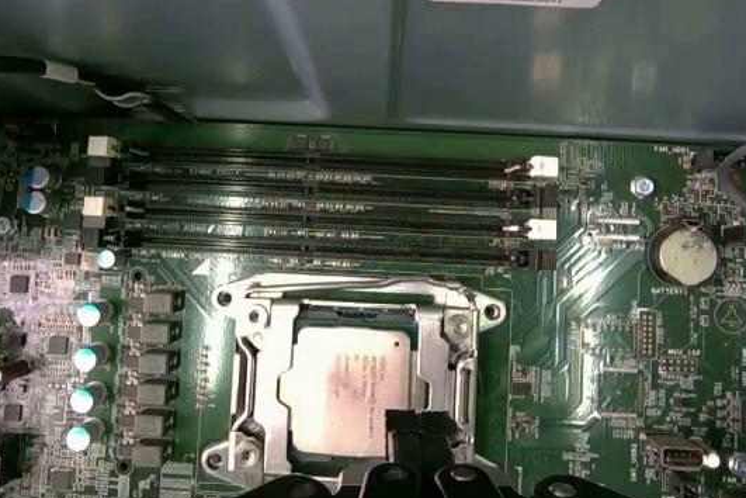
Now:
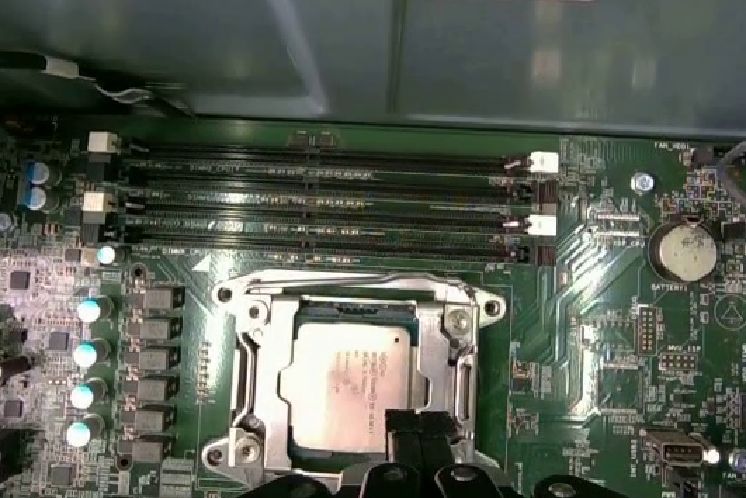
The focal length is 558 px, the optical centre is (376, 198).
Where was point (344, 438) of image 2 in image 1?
[344, 442]
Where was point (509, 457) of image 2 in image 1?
[509, 461]
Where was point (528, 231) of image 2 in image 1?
[528, 235]
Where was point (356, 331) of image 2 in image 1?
[355, 335]
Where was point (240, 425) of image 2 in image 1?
[240, 429]
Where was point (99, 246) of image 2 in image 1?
[98, 250]
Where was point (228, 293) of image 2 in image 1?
[227, 297]
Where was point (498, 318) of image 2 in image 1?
[497, 322]
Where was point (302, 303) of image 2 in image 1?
[302, 307]
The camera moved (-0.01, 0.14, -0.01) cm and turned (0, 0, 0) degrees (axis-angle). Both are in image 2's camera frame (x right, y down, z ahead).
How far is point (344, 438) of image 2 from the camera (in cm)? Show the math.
In image 1: (344, 442)
Lens distortion: small
Without the rotation = (344, 442) rotated by (0, 0, 0) degrees = (344, 442)
Shift in y = 442 - 438 = 4 px, too small to triangulate
Depth by eye ~ 18.5 cm
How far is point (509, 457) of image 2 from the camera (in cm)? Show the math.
In image 1: (509, 461)
Lens distortion: small
Without the rotation = (509, 461) rotated by (0, 0, 0) degrees = (509, 461)
Shift in y = 461 - 457 = 4 px, too small to triangulate
Depth by eye ~ 19.1 cm
